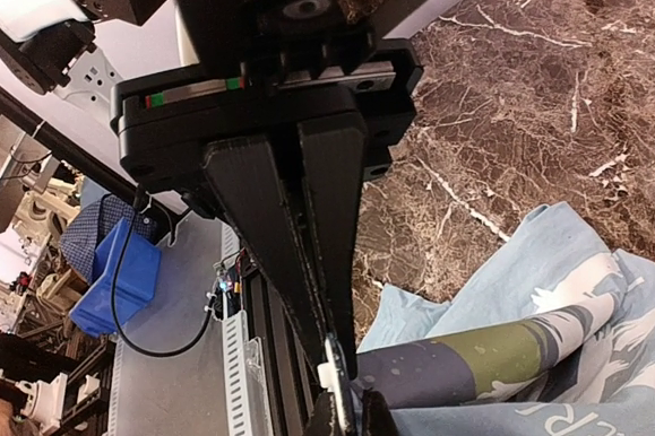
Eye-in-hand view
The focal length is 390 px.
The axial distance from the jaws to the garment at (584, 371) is 57 millimeters.
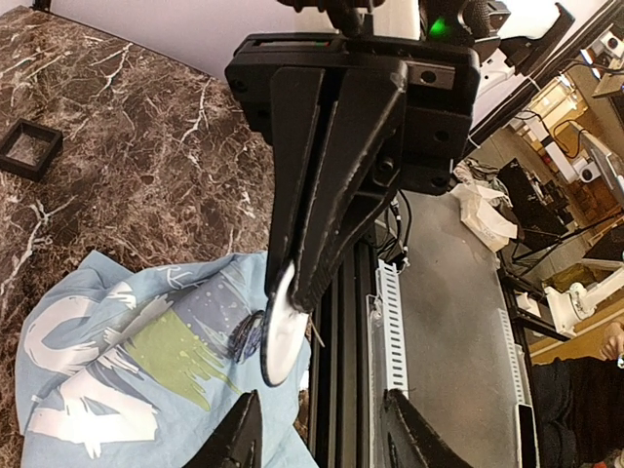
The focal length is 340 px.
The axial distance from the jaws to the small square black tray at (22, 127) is 255 millimeters.
